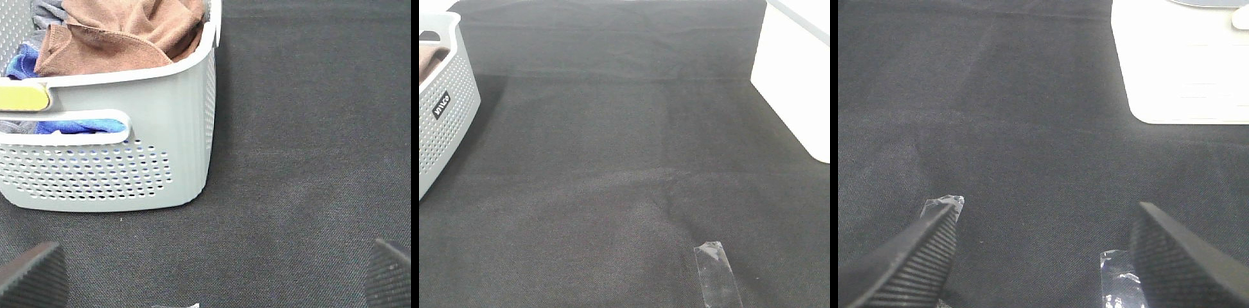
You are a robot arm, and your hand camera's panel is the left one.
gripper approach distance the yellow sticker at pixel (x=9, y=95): 17.4 cm
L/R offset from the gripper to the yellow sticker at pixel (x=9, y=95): left by 14.5 cm
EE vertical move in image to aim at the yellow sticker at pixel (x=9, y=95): up
